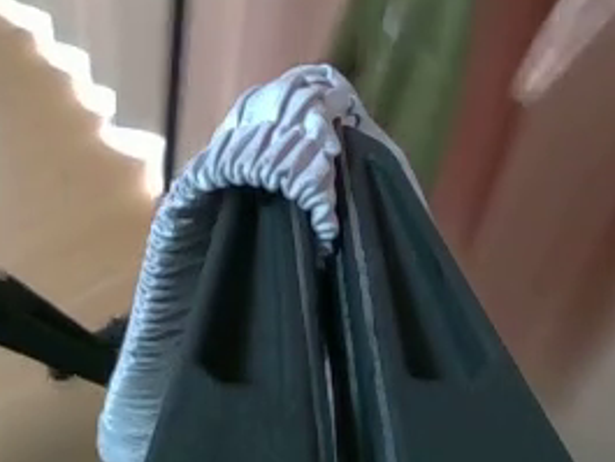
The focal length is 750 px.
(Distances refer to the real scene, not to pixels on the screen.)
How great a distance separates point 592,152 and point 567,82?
0.07 metres

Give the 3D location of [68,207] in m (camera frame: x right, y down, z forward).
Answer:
(-0.431, -0.042, 1.342)

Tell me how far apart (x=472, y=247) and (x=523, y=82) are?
0.23 m

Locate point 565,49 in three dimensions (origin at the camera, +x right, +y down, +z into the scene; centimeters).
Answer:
(23.1, -16.3, 68.3)

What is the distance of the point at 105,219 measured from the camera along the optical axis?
1331mm

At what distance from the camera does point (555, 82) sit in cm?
70.8

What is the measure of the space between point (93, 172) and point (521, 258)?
0.85m

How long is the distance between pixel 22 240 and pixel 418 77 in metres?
0.80

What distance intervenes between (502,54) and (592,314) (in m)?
0.29

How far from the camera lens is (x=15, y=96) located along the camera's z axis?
153.6 cm

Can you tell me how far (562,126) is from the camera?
2.387ft

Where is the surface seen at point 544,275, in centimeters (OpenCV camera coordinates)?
(25.6, 4.7, 84.1)

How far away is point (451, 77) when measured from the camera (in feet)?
2.57

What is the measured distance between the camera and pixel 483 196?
33.39 inches

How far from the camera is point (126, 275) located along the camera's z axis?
1261mm

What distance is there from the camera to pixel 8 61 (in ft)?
5.25

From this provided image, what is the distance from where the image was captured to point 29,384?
3.596 ft
